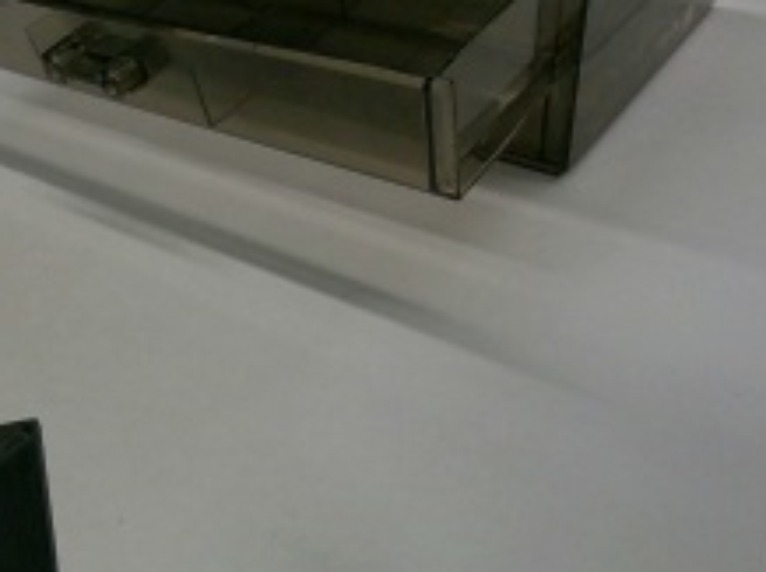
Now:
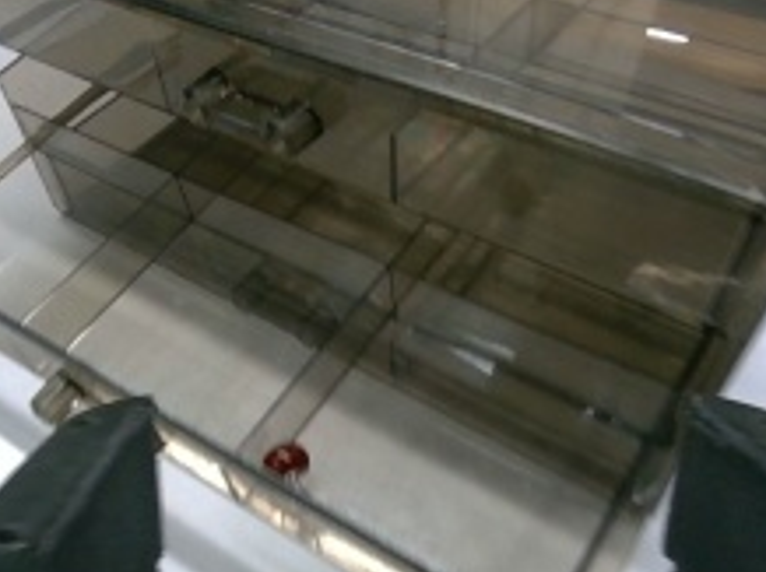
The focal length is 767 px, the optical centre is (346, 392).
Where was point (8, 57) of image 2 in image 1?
out of view
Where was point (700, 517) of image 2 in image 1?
on the gripper
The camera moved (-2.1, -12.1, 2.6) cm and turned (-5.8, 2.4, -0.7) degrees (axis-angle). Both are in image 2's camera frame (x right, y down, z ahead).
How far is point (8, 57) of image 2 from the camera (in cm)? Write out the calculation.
In image 1: out of view, so can't triangulate
Depth by eye ≈ 23.0 cm
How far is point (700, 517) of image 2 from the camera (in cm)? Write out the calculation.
In image 1: it moves with the camera, so can't triangulate
Depth by eye ≈ 9.0 cm
